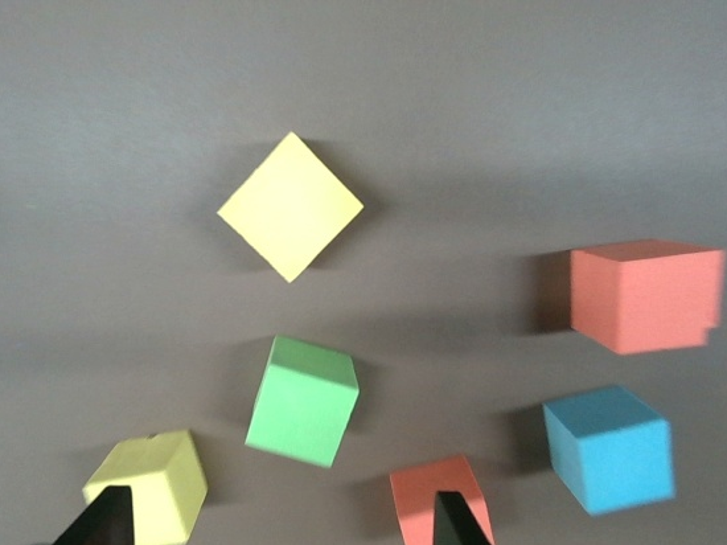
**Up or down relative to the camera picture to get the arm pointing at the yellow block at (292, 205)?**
up

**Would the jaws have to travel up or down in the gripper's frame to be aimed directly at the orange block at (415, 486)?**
down

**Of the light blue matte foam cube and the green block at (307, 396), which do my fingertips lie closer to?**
green block

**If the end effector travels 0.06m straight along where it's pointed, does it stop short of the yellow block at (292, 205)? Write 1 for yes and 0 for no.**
1

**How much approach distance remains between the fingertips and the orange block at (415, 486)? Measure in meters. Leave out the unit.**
0.220

